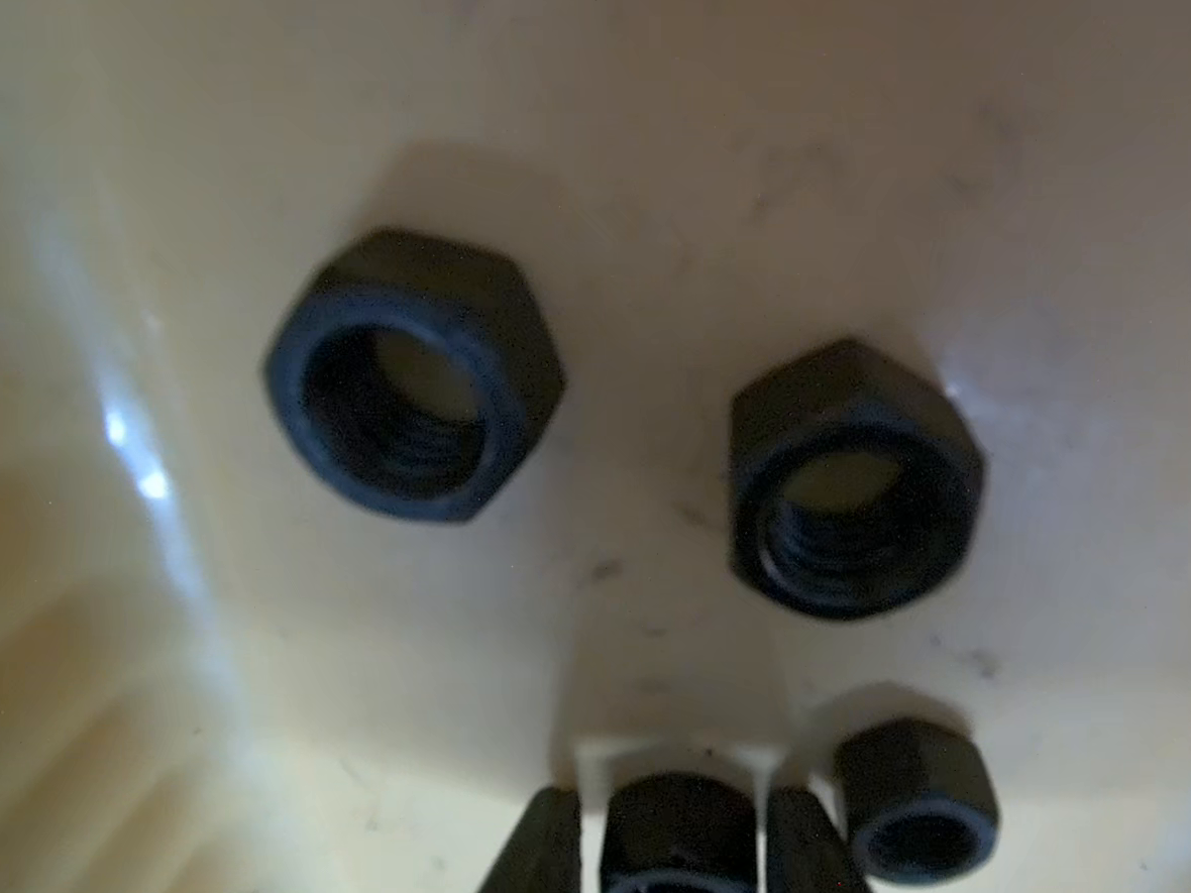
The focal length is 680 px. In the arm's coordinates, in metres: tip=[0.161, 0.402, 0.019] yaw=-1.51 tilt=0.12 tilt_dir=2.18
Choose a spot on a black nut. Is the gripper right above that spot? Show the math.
Black nut: pixel (677, 871)
Going straight down, the gripper lands at: (651, 838)
Gap right in the picture ≈ 0.005 m
Gap up in the picture ≈ 0.010 m (as if seen from straight overhead; perspective puts the point's pixel below the landing spot)
Picture right, in the arm's axes = (cos(yaw), sin(yaw)) = (cos(-1.51), sin(-1.51)) = (0.061, -0.998)
Picture up, in the arm's axes = (-sin(yaw), cos(yaw)) = (0.998, 0.061)
Move = gap right × picture right + gap up × picture up = 0.005 × (0.061, -0.998) + 0.010 × (0.998, 0.061) = (0.010, -0.004) m
Target = tip + move = (0.161, 0.402) + (0.010, -0.004) = (0.171, 0.398) m
Length of the move = √(0.010² + (-0.004)²) = 0.011 m
Lined up (within 0.02 m)? 0.011 < 0.02, so yes
